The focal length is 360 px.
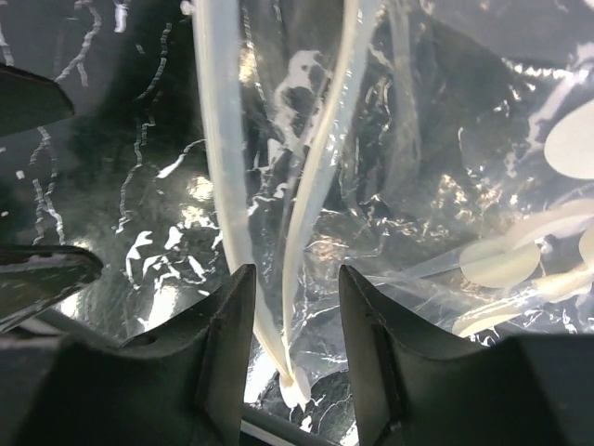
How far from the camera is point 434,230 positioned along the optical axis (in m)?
0.172

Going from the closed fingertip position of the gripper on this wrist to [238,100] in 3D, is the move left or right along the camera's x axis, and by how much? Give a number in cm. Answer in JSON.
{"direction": "left", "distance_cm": 2.7}

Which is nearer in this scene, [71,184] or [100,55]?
[100,55]

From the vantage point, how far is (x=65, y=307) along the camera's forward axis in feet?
0.750

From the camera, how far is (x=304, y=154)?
170 mm

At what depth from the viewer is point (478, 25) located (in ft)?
0.461

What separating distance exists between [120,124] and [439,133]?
0.152 metres

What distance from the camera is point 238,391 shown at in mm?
106

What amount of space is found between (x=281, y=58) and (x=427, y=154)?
0.251ft

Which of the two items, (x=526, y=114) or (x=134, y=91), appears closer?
(x=526, y=114)

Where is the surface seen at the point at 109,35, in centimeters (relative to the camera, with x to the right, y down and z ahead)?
(-8.8, -8.8, 16.5)

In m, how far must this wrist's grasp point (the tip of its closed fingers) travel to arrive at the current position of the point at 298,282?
0.044

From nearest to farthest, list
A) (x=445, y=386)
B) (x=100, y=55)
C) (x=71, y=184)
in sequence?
(x=445, y=386) → (x=100, y=55) → (x=71, y=184)

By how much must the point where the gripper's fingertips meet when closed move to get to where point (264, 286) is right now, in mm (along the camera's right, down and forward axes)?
(-18, 13, 49)

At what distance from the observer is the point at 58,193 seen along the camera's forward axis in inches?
7.87

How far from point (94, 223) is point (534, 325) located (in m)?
0.240

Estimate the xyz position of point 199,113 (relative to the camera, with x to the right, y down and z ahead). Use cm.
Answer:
(-4.8, -5.3, 17.1)

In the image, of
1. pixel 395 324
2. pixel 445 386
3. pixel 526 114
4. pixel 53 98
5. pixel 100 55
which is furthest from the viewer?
pixel 100 55

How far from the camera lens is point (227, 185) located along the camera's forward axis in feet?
0.594

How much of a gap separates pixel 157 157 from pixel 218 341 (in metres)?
0.129

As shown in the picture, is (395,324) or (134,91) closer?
(395,324)

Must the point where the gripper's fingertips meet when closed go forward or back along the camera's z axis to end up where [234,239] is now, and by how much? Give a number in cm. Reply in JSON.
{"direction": "forward", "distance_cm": 4.0}

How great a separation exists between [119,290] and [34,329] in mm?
82

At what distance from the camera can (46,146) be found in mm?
191

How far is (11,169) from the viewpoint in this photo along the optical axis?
0.199m

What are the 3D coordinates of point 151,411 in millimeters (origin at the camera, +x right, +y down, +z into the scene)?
(-22, 28, 54)

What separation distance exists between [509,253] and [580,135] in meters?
0.057
